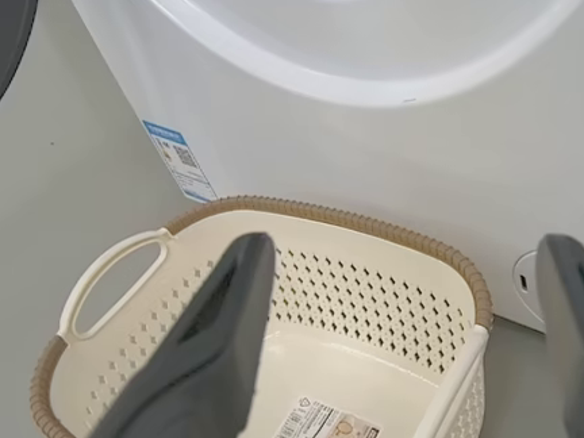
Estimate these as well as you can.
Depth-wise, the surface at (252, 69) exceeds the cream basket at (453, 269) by 7.7 centimetres.
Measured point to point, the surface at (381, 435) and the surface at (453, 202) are 19.4 centimetres apart.
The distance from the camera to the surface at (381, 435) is 51.9 centimetres.
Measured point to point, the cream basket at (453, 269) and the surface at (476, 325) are 5.6 centimetres apart.
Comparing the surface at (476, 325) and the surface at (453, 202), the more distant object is the surface at (453, 202).
